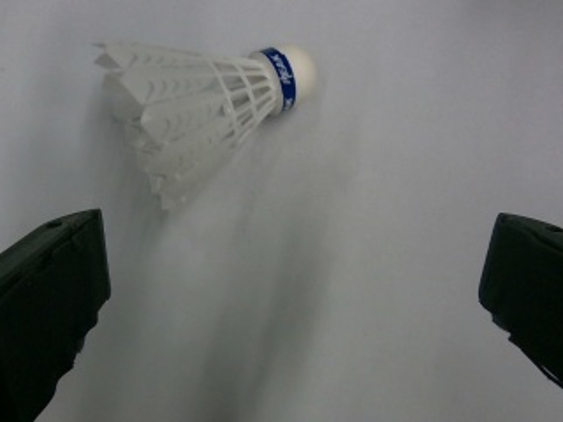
In this image, the depth of the shuttlecock at (206,101) is roughly 12 cm.
Measured in 3D, the distance from the shuttlecock at (206,101) to the surface at (301,72) is 4 cm.
Of the surface at (555,58) and the surface at (101,350), the camera is closer to the surface at (101,350).
